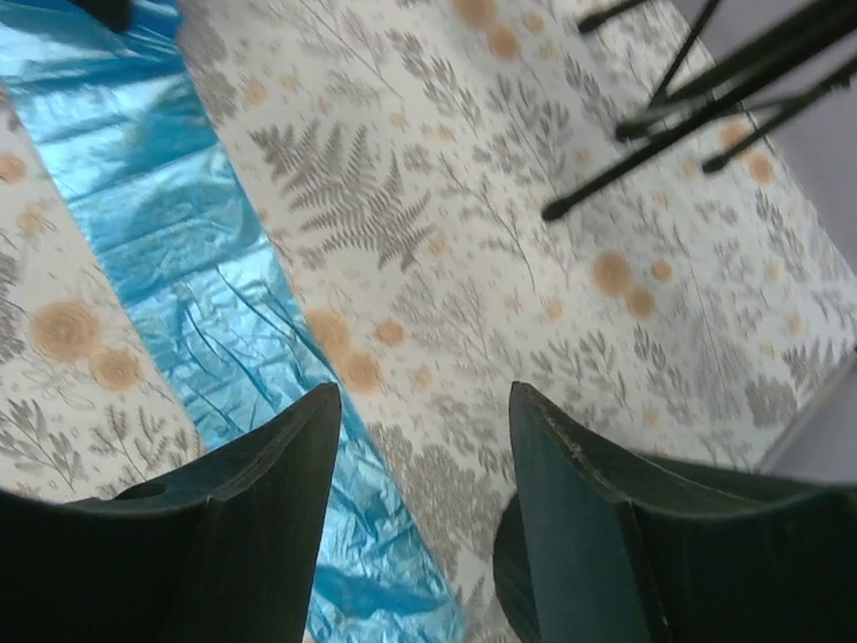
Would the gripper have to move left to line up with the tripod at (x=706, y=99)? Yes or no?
no
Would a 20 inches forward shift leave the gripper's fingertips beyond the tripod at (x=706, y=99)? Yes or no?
yes
